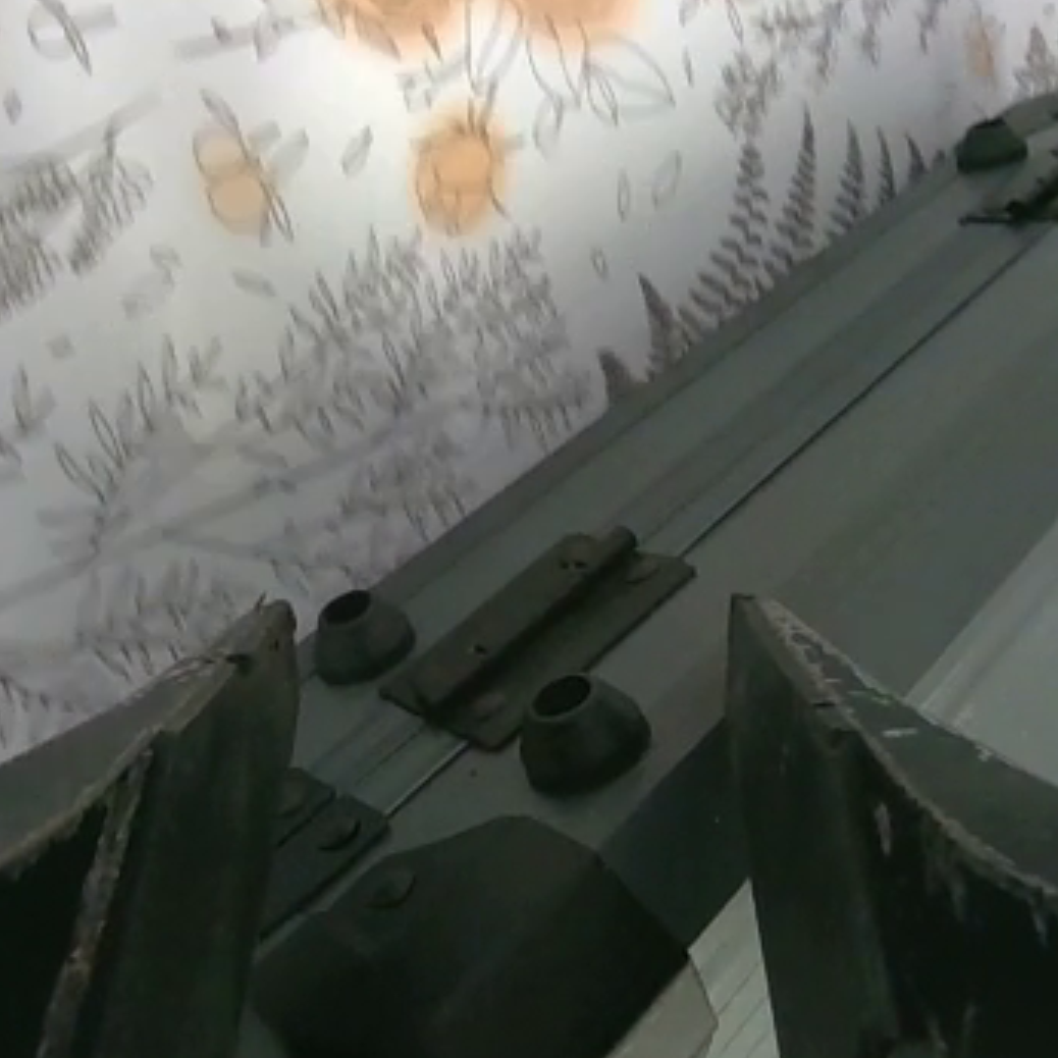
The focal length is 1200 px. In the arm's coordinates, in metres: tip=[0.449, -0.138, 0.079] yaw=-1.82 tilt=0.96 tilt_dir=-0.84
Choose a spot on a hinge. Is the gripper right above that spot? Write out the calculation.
Hinge: pixel (536, 622)
Going straight down, the gripper lands at: (345, 579)
Gap right in the image ≈ 0.013 m
Gap up in the image ≈ -0.003 m
Image right, in the arm's axes = (cos(yaw), sin(yaw)) = (cos(-1.82), sin(-1.82)) = (-0.247, -0.969)
Image up, in the arm's axes = (-sin(yaw), cos(yaw)) = (0.969, -0.247)
Move = gap right × image right + gap up × image up = 0.013 × (-0.247, -0.969) + (-0.003) × (0.969, -0.247) = (-0.006, -0.012) m
New position = tip + move = (0.449, -0.138) + (-0.006, -0.012) = (0.443, -0.150) m
Length of the move = √((-0.006)² + (-0.012)²) = 0.013 m
Lined up (within 0.02 m)? 0.013 < 0.02, so yes
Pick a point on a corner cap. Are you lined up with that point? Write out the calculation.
Corner cap: pixel (478, 989)
Going straight down, the gripper lands at: (345, 579)
Gap right in the image ≈ -0.024 m, ignoring height (the point only appears right of the landing spot because of the viewpoint)
Gap up in the image ≈ -0.027 m
Image right, in the arm's axes = (cos(yaw), sin(yaw)) = (cos(-1.82), sin(-1.82)) = (-0.247, -0.969)
Image up, in the arm's axes = (-sin(yaw), cos(yaw)) = (0.969, -0.247)
Move = gap right × image right + gap up × image up = -0.024 × (-0.247, -0.969) + (-0.027) × (0.969, -0.247) = (-0.020, 0.030) m
New position = tip + move = (0.449, -0.138) + (-0.020, 0.030) = (0.429, -0.108) m
Length of the move = √((-0.020)² + 0.030²) = 0.036 m
Lined up (within 0.02 m)? 0.036 ≥ 0.02, so no
